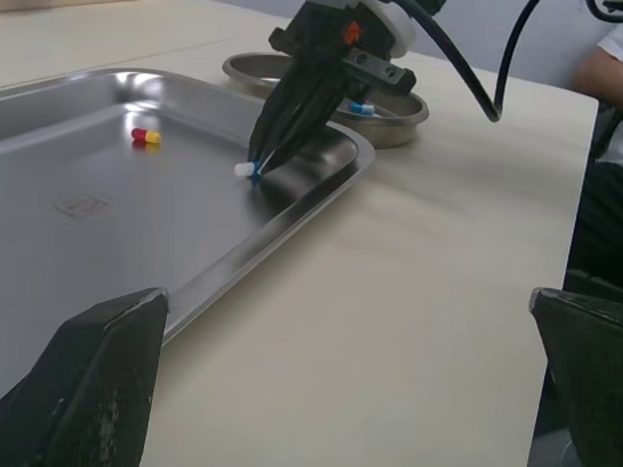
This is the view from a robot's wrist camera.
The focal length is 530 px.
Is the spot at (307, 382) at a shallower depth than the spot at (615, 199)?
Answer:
yep
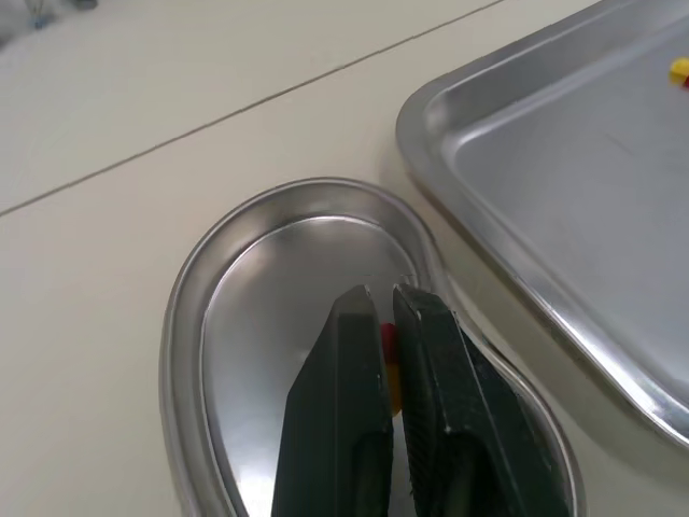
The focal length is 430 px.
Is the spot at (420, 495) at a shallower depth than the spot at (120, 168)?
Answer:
yep
